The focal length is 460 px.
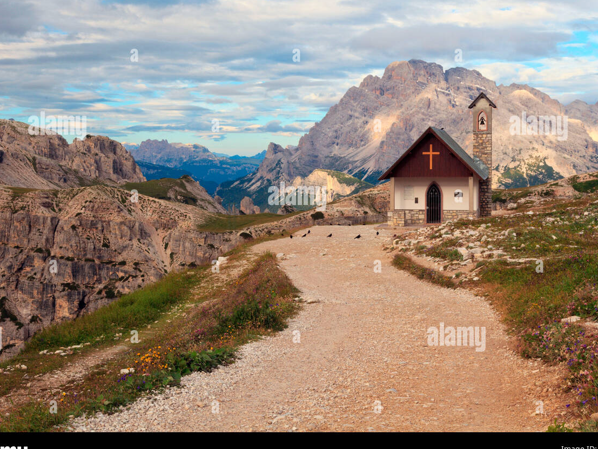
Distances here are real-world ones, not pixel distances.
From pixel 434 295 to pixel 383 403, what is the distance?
39.8 ft

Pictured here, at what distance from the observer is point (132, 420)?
9517 millimetres

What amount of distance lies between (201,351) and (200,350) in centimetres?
36

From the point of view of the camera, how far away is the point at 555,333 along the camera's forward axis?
12.8 m

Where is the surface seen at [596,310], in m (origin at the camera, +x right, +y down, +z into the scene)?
(8.82, 2.54, 13.82)

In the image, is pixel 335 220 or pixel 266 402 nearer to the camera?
pixel 266 402

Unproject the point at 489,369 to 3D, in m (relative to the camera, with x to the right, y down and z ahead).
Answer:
(5.15, 3.90, 12.59)

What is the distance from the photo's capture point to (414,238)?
36.3m

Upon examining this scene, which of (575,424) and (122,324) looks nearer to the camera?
(575,424)

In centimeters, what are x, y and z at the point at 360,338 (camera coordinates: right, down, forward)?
(209, 389, 1593)

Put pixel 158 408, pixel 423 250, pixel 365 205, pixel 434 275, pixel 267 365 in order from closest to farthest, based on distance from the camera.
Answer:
pixel 158 408
pixel 267 365
pixel 434 275
pixel 423 250
pixel 365 205

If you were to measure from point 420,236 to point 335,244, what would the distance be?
23.1 ft

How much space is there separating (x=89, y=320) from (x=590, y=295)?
23572 millimetres

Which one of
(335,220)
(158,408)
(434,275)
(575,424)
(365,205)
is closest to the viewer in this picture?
(575,424)

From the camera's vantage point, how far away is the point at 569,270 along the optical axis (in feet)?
60.9

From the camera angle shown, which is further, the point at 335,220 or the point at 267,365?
the point at 335,220

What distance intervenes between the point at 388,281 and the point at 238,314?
33.6 feet

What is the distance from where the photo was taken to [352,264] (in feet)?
103

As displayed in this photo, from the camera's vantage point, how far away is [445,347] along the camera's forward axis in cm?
1478

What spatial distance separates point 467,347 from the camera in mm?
14692

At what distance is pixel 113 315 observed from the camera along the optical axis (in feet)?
86.0

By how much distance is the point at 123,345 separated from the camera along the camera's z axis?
2216cm
